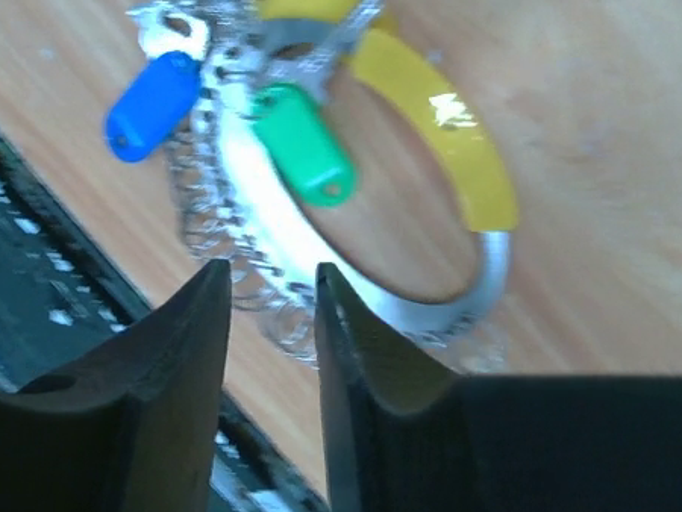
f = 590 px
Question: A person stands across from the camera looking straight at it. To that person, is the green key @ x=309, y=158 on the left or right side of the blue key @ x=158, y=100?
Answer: Left

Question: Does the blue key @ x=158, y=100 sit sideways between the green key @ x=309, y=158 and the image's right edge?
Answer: No

